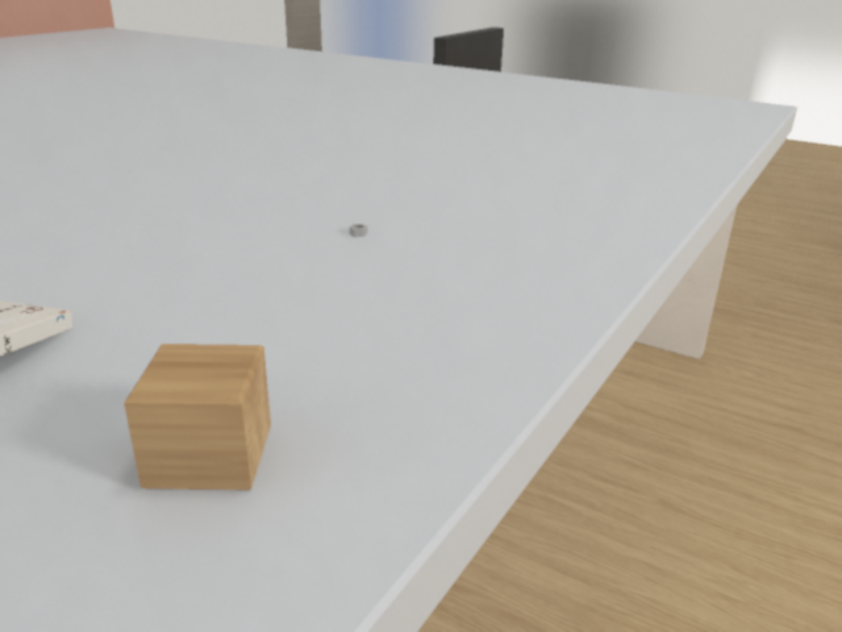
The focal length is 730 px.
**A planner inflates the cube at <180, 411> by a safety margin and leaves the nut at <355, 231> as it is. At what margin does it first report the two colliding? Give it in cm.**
19.3

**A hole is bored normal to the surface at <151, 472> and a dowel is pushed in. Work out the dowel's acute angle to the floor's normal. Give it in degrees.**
90

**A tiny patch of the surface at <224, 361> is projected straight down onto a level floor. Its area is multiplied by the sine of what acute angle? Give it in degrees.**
90

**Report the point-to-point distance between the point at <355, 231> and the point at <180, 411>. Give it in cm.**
23.2

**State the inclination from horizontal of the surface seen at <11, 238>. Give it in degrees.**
0

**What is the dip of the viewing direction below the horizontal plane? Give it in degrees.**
27

